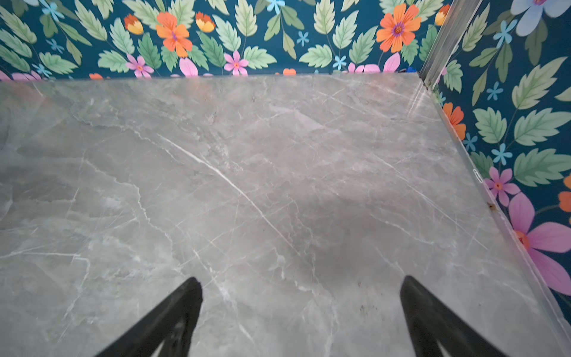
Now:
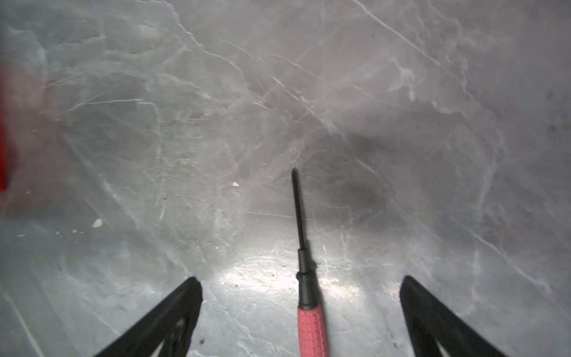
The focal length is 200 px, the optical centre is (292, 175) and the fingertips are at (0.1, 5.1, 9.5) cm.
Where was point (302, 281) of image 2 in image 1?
out of view
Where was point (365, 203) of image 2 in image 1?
out of view
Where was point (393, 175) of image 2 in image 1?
[264, 343]
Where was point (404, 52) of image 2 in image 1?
[280, 244]
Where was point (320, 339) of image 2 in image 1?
out of view
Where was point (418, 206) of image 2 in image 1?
out of view
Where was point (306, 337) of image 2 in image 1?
out of view
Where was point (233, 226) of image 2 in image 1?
out of view
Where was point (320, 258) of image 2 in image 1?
out of view
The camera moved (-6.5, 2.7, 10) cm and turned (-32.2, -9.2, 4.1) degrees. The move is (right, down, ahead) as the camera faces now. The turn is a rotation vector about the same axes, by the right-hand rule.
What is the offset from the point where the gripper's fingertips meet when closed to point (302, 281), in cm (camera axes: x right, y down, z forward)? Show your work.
In image 1: out of view, so can't triangulate
Depth ≈ 16.6 cm
Right of the camera ≈ 0.9 cm
Down from the camera ≈ 8.2 cm
From the fingertips = (right, down, depth) - fingertips = (0.9, 8.2, 16.6) - (0.1, 5.1, 9.5) = (0.8, 3.1, 7.1) cm
Between the fingers? no
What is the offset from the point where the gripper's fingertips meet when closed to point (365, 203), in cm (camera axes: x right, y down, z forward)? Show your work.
In image 1: out of view, so can't triangulate
Depth ≈ 16.8 cm
Right of the camera ≈ 6.1 cm
Down from the camera ≈ 2.2 cm
From the fingertips = (right, down, depth) - fingertips = (6.1, 2.2, 16.8) - (0.1, 5.1, 9.5) = (6.0, -2.9, 7.3) cm
Between the fingers? no
